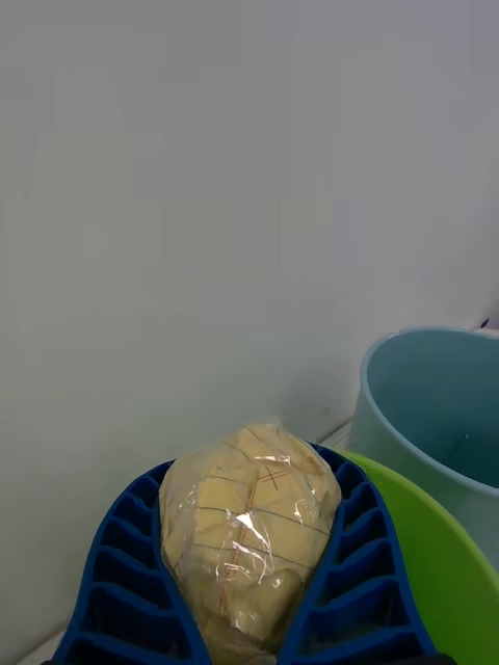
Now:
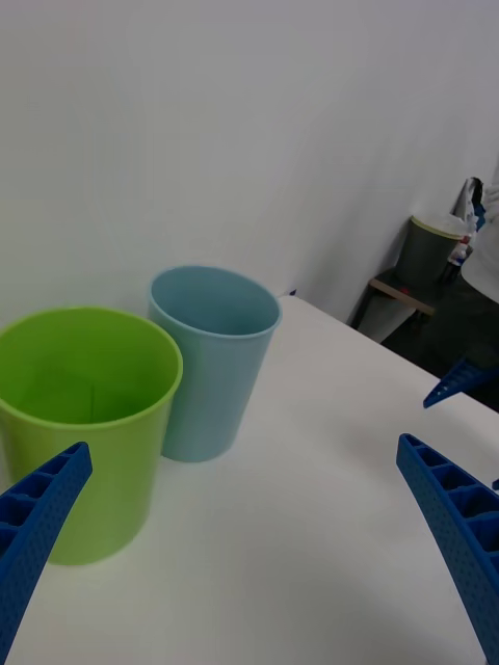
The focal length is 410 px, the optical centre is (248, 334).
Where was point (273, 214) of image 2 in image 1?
[479, 223]
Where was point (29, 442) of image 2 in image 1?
out of view
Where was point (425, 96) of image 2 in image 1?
out of view
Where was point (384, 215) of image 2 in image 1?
out of view
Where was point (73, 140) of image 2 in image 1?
[231, 153]
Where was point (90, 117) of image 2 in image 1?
[257, 110]
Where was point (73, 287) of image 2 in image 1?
[229, 374]
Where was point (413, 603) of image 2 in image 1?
out of view
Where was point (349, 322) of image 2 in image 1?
out of view
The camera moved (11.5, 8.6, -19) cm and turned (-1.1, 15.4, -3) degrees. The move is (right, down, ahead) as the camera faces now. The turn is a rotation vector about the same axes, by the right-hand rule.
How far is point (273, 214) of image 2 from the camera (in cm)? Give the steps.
In image 1: (479, 223)
Lens distortion: small
Corrected for the turn = (479, 223) rotated by (1.1, -15.4, 3) degrees = (356, 235)
Shift in x = 356 - 273 = 83 px
Pixels from centre = 356 - 248 = 108 px
Depth = (focal length · move right - pixels from centre · move ahead) / shift = (410 · 11.5 - 108 · (-19)) / 83 = (4715 - (-2052)) / 83 = 6767 / 83 = 81.5 cm
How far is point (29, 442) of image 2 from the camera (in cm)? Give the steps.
In image 1: out of view, so can't triangulate
Estimated depth ≈ 30.8 cm
